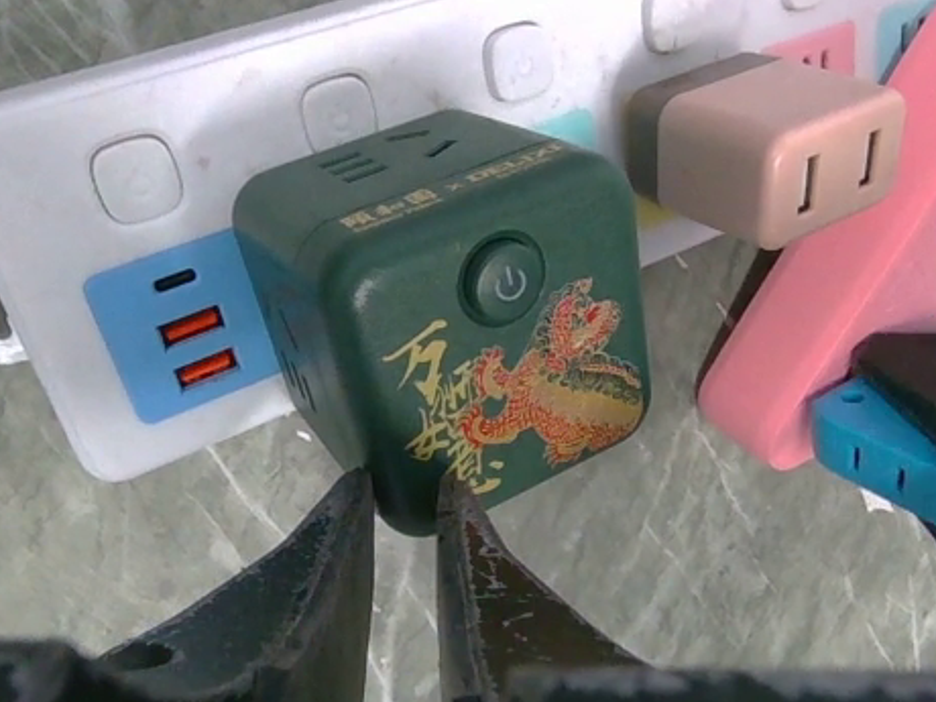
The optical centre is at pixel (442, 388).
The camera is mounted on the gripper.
> Locate the white power strip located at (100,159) in 3D relative to the camera. Output x, y, z in millimeters, where the axes are x right, y down, z forward.
(-64, -43, 164)
> What are the coordinates, in millimeters, of the plug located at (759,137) in a camera-centered frame with axes x right, y down, z forward?
(63, -49, 173)
